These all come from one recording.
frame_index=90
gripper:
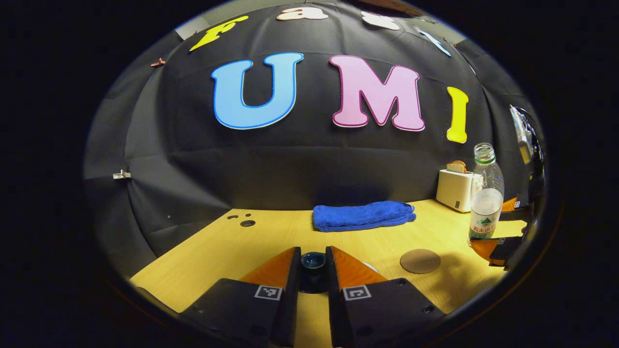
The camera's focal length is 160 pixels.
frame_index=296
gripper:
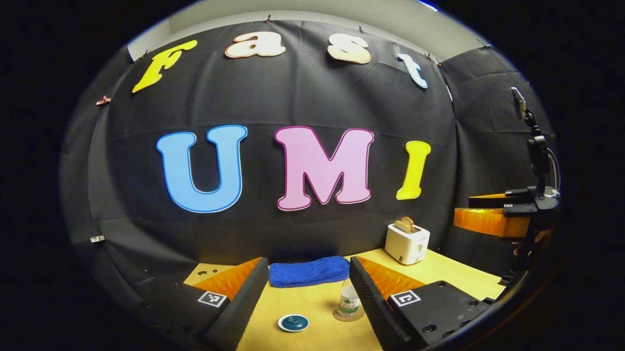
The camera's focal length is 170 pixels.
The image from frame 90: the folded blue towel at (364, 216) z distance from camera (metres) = 0.444
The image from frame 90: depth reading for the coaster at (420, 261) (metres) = 0.196
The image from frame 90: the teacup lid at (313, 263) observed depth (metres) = 0.116
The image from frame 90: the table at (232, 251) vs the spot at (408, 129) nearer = table at (232, 251)
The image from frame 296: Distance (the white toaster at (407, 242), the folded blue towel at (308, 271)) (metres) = 0.408
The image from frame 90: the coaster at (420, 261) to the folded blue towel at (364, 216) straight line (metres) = 0.258
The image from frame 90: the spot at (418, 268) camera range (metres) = 0.179
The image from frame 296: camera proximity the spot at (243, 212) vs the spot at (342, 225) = spot at (243, 212)
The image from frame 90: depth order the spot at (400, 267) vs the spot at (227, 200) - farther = spot at (227, 200)
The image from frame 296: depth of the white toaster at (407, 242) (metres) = 0.517
